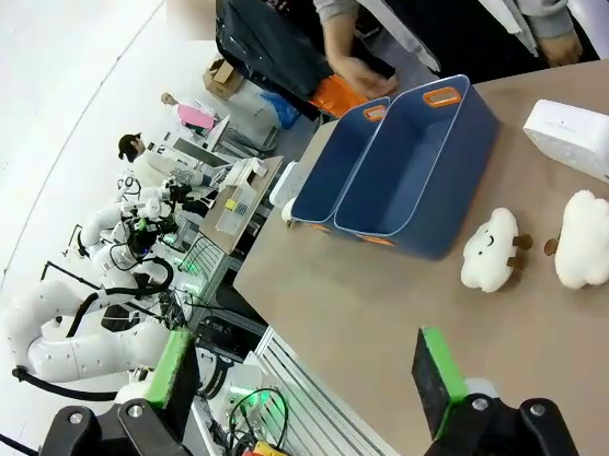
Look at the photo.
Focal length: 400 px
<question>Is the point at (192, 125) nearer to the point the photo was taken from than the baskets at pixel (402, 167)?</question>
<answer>No.</answer>
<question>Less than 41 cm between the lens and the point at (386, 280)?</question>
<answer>No.</answer>
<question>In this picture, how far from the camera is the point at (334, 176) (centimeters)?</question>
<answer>I'd estimate 87.4 cm.</answer>
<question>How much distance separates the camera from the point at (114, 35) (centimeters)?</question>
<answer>428.2 cm, roughly.</answer>
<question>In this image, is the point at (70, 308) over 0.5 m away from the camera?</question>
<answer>Yes.</answer>
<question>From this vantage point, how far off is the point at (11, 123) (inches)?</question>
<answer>It's about 156.1 in away.</answer>
